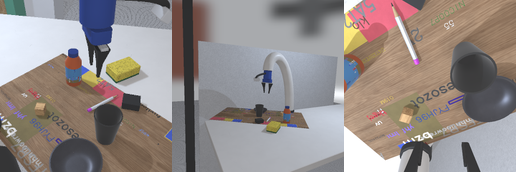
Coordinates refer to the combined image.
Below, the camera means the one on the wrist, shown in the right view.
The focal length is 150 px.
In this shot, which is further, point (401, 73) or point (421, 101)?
point (421, 101)

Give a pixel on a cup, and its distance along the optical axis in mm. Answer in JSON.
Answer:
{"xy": [472, 69], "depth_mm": 279}

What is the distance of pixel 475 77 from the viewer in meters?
0.258

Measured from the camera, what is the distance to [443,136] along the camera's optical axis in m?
0.415

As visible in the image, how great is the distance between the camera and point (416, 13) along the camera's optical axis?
10.34 inches

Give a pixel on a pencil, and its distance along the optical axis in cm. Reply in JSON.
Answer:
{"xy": [405, 35], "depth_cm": 27.4}

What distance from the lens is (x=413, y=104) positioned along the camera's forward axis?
36.4cm

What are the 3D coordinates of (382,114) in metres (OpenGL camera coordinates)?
(-0.115, -0.070, -0.384)

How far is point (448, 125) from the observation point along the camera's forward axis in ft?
1.288

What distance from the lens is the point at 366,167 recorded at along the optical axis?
0.505 metres

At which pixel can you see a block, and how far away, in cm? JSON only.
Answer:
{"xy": [406, 115], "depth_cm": 34.9}

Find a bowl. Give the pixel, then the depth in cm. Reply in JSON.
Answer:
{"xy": [492, 101], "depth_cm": 34.2}

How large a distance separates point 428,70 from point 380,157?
1.073 feet

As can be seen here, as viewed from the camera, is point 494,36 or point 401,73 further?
point 401,73

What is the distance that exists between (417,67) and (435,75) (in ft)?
0.133

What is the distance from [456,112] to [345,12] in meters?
0.297

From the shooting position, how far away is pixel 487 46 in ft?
0.929

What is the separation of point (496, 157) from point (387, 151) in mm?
474

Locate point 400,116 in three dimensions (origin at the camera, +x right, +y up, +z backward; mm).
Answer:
(-66, -69, -352)

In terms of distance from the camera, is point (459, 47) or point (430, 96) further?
point (430, 96)

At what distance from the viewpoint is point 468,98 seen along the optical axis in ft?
1.096
